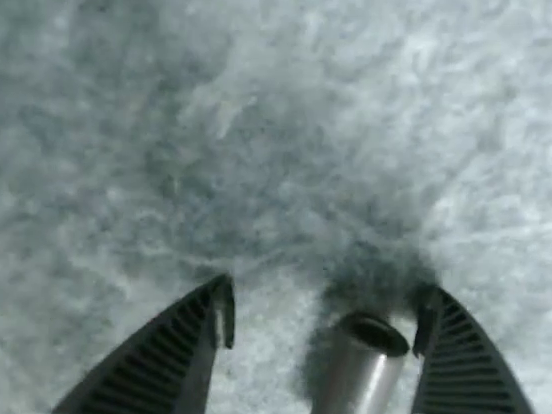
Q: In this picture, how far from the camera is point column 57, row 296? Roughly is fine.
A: Looks like 122 millimeters.
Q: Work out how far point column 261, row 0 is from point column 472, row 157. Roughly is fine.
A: It comes to 60 millimeters.
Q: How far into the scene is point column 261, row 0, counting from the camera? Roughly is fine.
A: The depth is 101 millimeters.
